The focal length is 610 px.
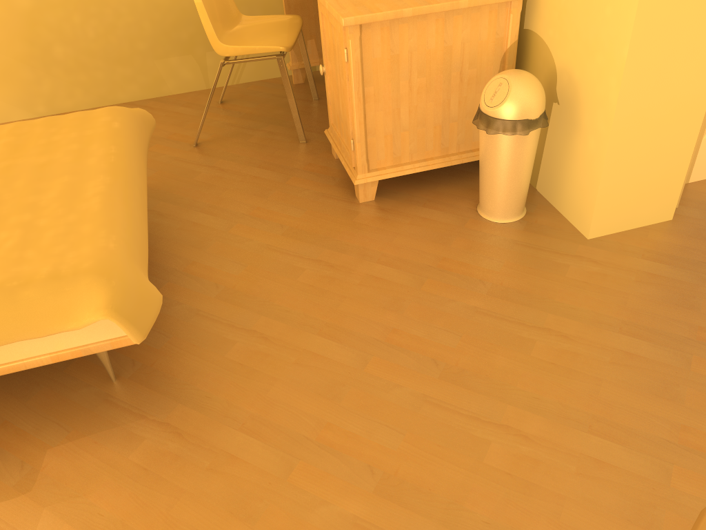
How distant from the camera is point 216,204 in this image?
249 centimetres

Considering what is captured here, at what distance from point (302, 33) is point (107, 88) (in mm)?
1135

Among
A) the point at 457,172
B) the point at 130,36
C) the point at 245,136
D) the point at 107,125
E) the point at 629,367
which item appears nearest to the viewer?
the point at 629,367

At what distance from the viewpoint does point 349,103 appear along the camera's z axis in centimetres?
221

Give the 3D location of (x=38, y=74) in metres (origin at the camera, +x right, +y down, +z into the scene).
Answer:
(-1.64, -0.99, 3.20)

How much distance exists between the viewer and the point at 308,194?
2.50 meters

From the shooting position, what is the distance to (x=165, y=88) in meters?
3.42

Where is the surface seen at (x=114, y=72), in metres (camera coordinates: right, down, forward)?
(-1.28, -1.03, 3.29)

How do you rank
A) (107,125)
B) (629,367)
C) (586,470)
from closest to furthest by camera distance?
(586,470) < (629,367) < (107,125)

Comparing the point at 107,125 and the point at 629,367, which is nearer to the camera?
the point at 629,367

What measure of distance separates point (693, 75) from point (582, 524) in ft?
4.46

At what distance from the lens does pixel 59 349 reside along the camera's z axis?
5.17 feet

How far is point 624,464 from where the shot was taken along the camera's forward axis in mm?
1450

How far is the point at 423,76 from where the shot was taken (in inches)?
86.9

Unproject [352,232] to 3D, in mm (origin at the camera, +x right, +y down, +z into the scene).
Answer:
(-1, -119, 2270)

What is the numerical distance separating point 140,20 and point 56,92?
603mm

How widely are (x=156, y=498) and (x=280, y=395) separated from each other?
0.40 meters

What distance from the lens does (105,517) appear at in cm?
143

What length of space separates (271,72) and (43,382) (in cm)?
231

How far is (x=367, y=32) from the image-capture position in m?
2.05

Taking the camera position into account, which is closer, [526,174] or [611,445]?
[611,445]

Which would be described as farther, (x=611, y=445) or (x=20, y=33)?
(x=20, y=33)

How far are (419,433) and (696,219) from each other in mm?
1376
